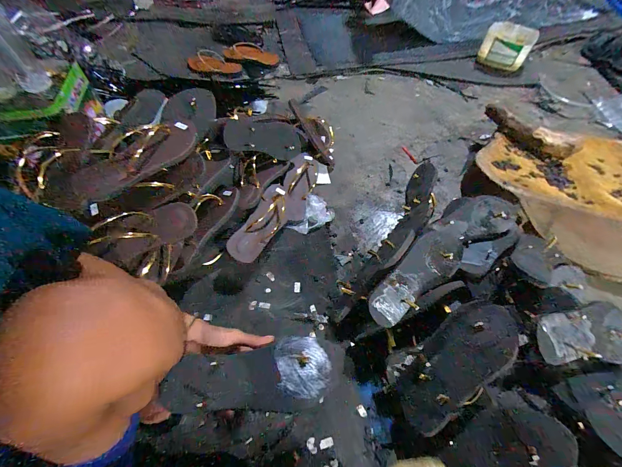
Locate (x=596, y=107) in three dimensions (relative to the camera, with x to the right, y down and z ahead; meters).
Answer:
(0.992, -0.435, 0.959)

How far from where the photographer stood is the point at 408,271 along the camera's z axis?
52.0 cm

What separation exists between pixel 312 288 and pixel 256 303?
0.130 metres

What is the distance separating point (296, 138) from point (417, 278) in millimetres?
515

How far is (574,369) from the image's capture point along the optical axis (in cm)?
42.1

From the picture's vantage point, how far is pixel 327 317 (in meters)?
0.592

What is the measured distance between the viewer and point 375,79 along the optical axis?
1.116m

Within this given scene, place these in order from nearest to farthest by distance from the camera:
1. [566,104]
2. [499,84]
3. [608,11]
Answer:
1. [566,104]
2. [499,84]
3. [608,11]

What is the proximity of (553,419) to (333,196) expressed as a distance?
0.616 m

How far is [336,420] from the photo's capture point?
1.640 ft

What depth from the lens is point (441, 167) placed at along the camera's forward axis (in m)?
0.848

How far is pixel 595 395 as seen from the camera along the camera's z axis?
39.9 cm

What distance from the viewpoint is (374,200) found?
2.602ft

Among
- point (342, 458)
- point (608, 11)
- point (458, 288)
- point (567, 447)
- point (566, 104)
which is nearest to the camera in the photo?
point (567, 447)

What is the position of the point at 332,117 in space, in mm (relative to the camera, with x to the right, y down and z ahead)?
(83, -458, 1090)

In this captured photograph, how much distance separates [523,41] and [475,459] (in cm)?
137.7

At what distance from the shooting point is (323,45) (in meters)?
1.070

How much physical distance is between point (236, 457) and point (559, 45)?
1.802 meters

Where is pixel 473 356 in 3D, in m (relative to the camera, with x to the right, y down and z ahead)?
(0.279, 0.211, 0.475)

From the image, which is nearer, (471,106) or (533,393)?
(533,393)

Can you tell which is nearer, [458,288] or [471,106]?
[458,288]

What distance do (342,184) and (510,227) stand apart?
0.429 meters

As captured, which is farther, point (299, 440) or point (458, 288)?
point (458, 288)
